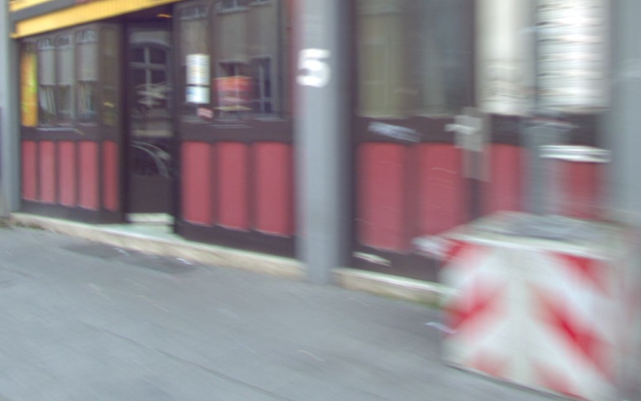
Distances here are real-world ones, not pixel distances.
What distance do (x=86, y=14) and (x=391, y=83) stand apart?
4.11 metres

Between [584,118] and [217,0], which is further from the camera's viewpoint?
[217,0]

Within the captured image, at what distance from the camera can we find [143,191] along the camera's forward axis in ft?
26.1

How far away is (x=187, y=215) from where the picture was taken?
25.5ft

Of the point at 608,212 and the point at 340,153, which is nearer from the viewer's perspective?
the point at 608,212

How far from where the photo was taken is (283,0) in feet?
18.1

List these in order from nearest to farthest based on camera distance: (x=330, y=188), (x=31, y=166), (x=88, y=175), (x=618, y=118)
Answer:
(x=618, y=118) < (x=330, y=188) < (x=88, y=175) < (x=31, y=166)

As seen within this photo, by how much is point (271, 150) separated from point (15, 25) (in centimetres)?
527

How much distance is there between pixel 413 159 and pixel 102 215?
182 inches

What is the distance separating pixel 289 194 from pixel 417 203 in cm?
130

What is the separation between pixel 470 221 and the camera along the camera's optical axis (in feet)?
15.5

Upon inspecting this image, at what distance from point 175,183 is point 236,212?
1.93 metres

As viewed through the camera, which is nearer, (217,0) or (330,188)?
(330,188)

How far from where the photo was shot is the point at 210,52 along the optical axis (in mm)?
6935

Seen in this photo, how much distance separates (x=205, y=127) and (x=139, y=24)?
224cm

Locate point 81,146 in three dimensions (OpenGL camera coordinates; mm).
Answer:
(-3031, 667, -8004)

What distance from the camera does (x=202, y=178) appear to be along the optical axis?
21.3ft

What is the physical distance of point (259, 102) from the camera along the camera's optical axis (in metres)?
6.08

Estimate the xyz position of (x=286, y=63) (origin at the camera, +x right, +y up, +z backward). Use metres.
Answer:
(-0.30, 1.16, -5.52)

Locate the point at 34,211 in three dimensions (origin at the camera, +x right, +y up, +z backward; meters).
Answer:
(-4.01, -0.14, -8.92)

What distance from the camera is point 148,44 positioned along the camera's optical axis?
27.3 ft

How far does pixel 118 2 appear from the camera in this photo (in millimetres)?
7231

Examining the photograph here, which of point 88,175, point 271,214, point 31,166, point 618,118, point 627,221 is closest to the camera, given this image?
point 627,221
